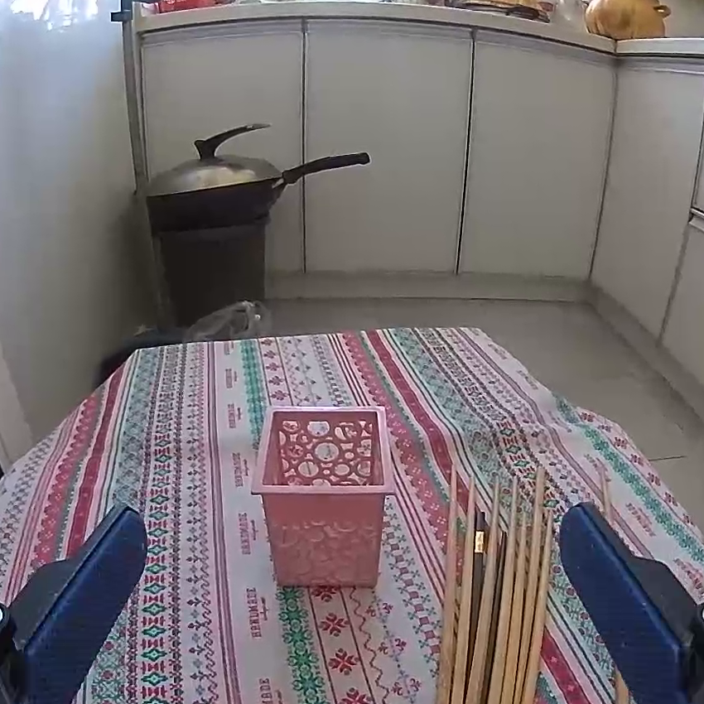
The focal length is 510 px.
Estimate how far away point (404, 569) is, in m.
0.337
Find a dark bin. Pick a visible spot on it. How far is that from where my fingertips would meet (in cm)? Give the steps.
Where the fingertips would meet: pixel (355, 502), depth ≈ 13.1 cm
Dark bin: pixel (215, 267), depth ≈ 100.4 cm
Forward = object depth − fingertip depth = 100.4 − 13.1 = 87.3 cm
Right of the fingertips ≈ -28.6 cm
Down from the fingertips ≈ -24.4 cm
Straight-line distance = √(forward² + right² + down²) = √(87.3² + (-28.6)² + (-24.4)²) = 95.1 cm
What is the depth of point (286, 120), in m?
1.101
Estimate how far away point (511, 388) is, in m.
0.527
